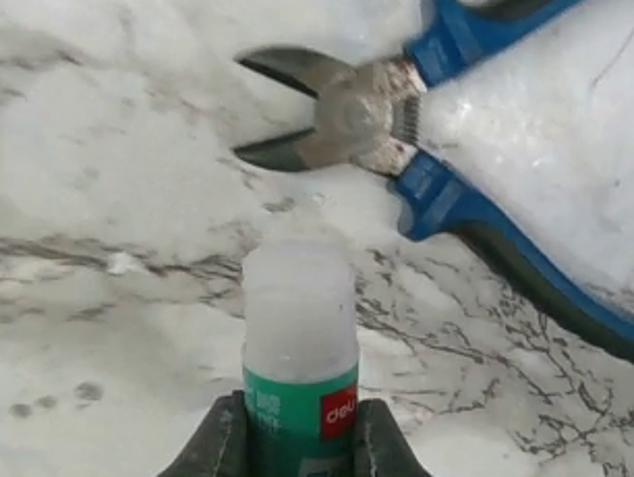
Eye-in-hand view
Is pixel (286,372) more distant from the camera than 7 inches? no
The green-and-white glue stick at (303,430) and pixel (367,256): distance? about 3.5 inches
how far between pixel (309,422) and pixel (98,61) about 4.6 inches
